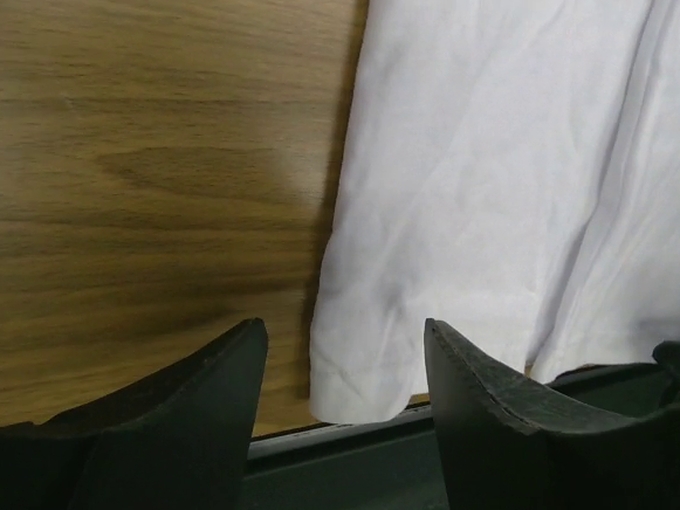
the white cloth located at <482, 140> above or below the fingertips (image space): Above.
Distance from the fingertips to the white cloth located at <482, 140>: 0.088 m.
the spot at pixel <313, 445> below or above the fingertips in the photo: Below.
